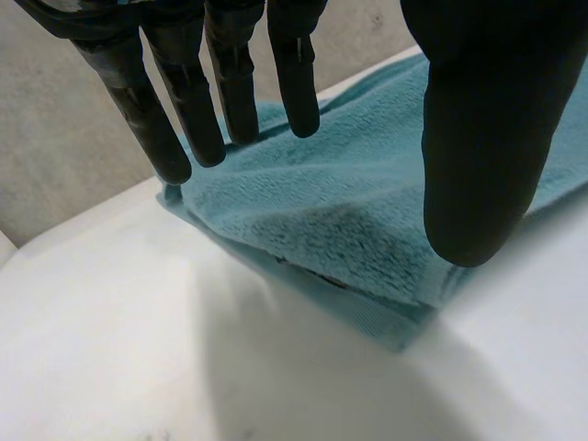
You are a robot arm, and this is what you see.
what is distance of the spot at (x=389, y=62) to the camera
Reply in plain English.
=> 70.4 cm from the camera.
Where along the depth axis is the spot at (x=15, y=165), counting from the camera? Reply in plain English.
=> Around 58.6 cm.
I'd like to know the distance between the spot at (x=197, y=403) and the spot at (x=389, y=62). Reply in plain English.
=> They're about 70.9 cm apart.
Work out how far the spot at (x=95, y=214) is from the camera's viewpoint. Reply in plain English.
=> Looks like 58.4 cm.
